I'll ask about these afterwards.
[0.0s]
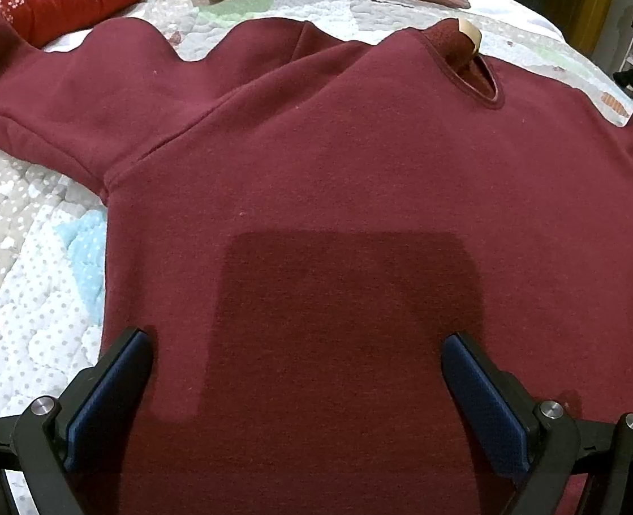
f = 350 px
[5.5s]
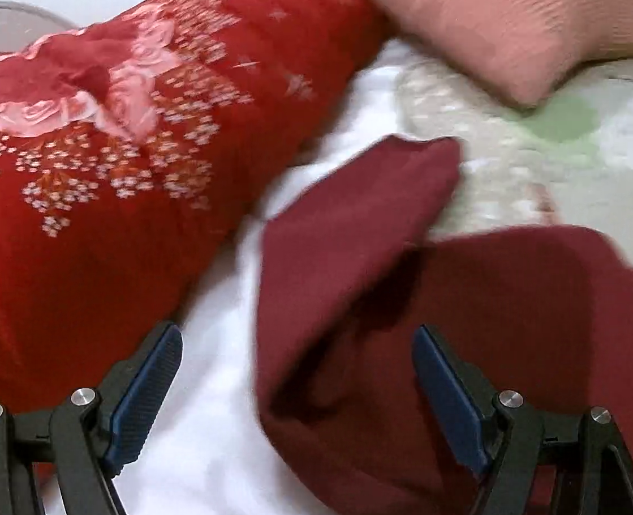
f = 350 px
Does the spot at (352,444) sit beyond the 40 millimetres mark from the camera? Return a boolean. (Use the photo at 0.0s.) True
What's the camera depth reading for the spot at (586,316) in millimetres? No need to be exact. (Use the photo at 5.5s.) Around 90 millimetres.
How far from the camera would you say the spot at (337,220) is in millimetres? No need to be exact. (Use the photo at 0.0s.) Around 126 millimetres.
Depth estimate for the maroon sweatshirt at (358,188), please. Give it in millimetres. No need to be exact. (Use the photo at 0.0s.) Around 134 millimetres.
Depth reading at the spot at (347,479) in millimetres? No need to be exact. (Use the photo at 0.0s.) Around 83 millimetres.
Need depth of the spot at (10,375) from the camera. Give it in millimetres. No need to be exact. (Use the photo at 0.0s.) Around 84 millimetres.
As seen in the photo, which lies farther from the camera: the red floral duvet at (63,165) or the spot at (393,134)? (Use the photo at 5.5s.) The spot at (393,134).
